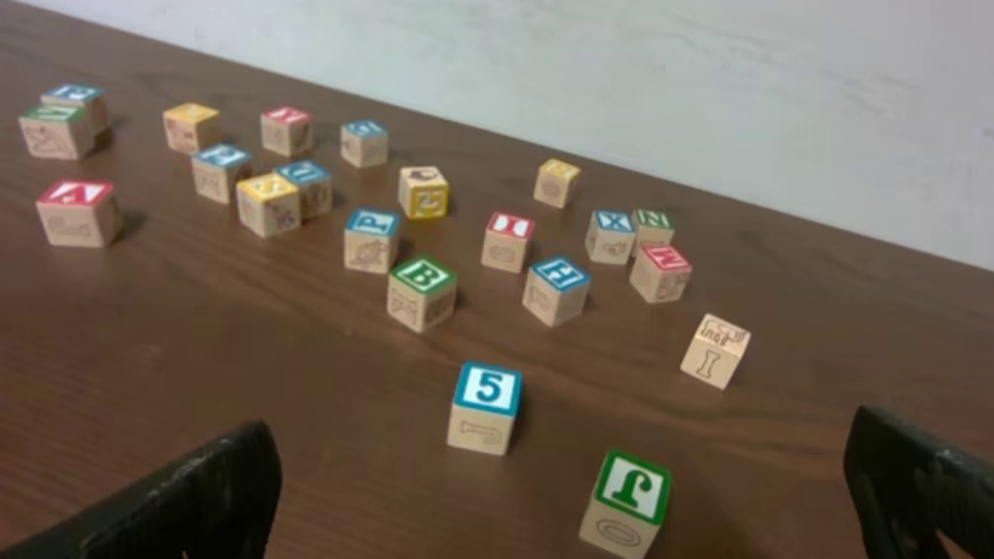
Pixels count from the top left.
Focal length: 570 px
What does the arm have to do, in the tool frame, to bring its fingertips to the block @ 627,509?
Move the gripper 3.2 centimeters right, 12.0 centimeters down and 9.9 centimeters forward.
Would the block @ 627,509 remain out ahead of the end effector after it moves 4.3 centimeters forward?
yep
